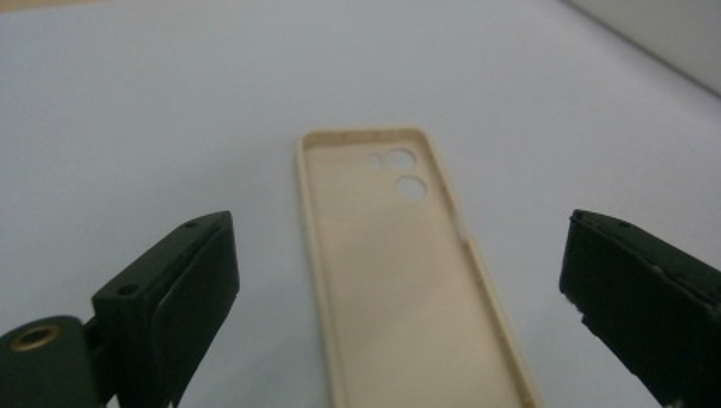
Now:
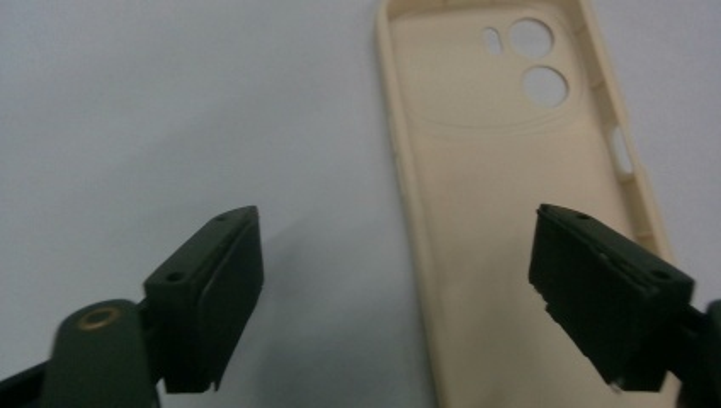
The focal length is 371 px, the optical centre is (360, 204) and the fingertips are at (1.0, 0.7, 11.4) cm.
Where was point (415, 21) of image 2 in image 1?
[323, 149]
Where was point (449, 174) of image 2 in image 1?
[344, 242]
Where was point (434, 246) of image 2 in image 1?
[331, 291]
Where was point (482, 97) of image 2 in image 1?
[368, 195]
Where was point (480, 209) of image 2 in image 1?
[366, 266]
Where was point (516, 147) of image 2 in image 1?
[391, 225]
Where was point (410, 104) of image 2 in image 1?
[317, 198]
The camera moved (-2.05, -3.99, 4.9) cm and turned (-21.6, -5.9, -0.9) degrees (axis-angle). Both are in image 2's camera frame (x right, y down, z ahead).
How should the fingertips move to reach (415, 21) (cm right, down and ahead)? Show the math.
Same point in image 1: (323, 149)
Lens distortion: small
Without the rotation = (323, 149) rotated by (21.6, 5.9, 0.9) degrees = (361, -10)
Parallax in x = 361 - 415 = -54 px
Pixels from centre = 361 - 360 = 1 px
Depth = (focal length * move right - pixels from centre * move ahead) / parallax = (371 * (-2.05) - 1 * 4.9) / (-54) = (-760.55 - 4.9) / (-54) = -765.45 / (-54) = 14.2 cm
Right of the camera = (x - centre x) * depth / focal length = (415 - 360) * 14.2 / 371 = 2.1 cm
Down from the camera = (y - centre y) * depth / focal length = (21 - 204) * 14.2 / 371 = -7.0 cm
Offset = (right, down, depth) - fingertips = (2.1, -7.0, 14.2) - (1.0, 0.7, 11.4) = (1.1, -7.7, 2.8) cm
Between the fingers? no
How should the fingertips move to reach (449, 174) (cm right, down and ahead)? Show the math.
Same point in image 1: (344, 242)
Lens distortion: small
Without the rotation = (344, 242) rotated by (21.6, 5.9, 0.9) degrees = (383, 99)
Parallax in y = 99 - 174 = -75 px
Pixels from centre = 99 - 204 = -105 px
Depth = (focal length * move down - pixels from centre * move ahead) / parallax = (371 * (-3.99) - (-105) * 4.9) / (-75) = (-1480.29 - (-514.5)) / (-75) = -965.79 / (-75) = 12.9 cm
Right of the camera = (x - centre x) * depth / focal length = (449 - 360) * 12.9 / 371 = 3.1 cm
Down from the camera = (y - centre y) * depth / focal length = (174 - 204) * 12.9 / 371 = -1.0 cm
Offset = (right, down, depth) - fingertips = (3.1, -1.0, 12.9) - (1.0, 0.7, 11.4) = (2.1, -1.7, 1.5) cm
Between the fingers? no
